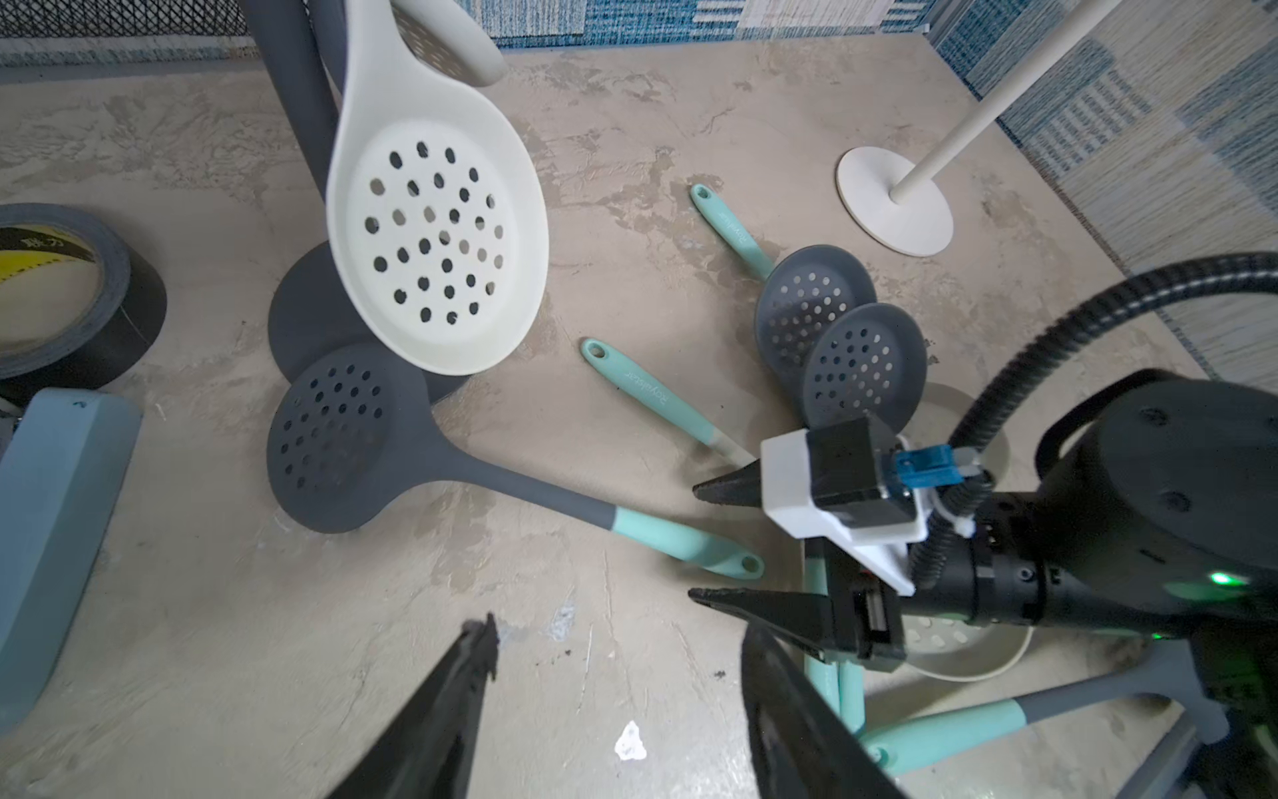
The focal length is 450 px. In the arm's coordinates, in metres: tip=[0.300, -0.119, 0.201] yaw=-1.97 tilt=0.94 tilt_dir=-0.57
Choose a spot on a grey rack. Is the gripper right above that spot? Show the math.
Grey rack: at (287, 90)
Spot straight below the gripper: (550, 627)
Error right in the image ~ -0.119 m
Error up in the image ~ 0.169 m
Image right, in the arm's axes = (cos(yaw), sin(yaw)) = (cos(-1.97), sin(-1.97)) = (-0.389, -0.921)
Image up, in the arm's axes = (-sin(yaw), cos(yaw)) = (0.921, -0.389)
Move = error right * image right + error up * image up = -0.119 * (-0.389, -0.921) + 0.169 * (0.921, -0.389) = (0.202, 0.044) m
New position = tip + move = (0.300, -0.119) + (0.202, 0.044) = (0.502, -0.075) m
Distance to move = sqrt(0.202**2 + 0.044**2) = 0.207 m
Lined up (within 0.02 m)? 0.207 >= 0.02, so no
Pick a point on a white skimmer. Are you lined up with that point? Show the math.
White skimmer: at (434, 255)
Spot straight below the gripper: (550, 627)
Error right in the image ~ -0.064 m
Error up in the image ~ 0.125 m
Image right, in the arm's axes = (cos(yaw), sin(yaw)) = (cos(-1.97), sin(-1.97)) = (-0.389, -0.921)
Image up, in the arm's axes = (-sin(yaw), cos(yaw)) = (0.921, -0.389)
Move = error right * image right + error up * image up = -0.064 * (-0.389, -0.921) + 0.125 * (0.921, -0.389) = (0.140, 0.010) m
New position = tip + move = (0.300, -0.119) + (0.140, 0.010) = (0.440, -0.109) m
Distance to move = sqrt(0.140**2 + 0.010**2) = 0.140 m
Lined up (within 0.02 m)? 0.140 >= 0.02, so no
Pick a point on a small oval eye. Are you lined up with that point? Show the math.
Small oval eye: at (750, 567)
Spot straight below the gripper: (550, 627)
Error right in the image ~ 0.127 m
Error up in the image ~ 0.031 m
Image right, in the arm's axes = (cos(yaw), sin(yaw)) = (cos(-1.97), sin(-1.97)) = (-0.389, -0.921)
Image up, in the arm's axes = (-sin(yaw), cos(yaw)) = (0.921, -0.389)
Move = error right * image right + error up * image up = 0.127 * (-0.389, -0.921) + 0.031 * (0.921, -0.389) = (-0.021, -0.129) m
New position = tip + move = (0.300, -0.119) + (-0.021, -0.129) = (0.279, -0.248) m
Distance to move = sqrt((-0.021)**2 + (-0.129)**2) = 0.131 m
Lined up (within 0.02 m)? 0.131 >= 0.02, so no
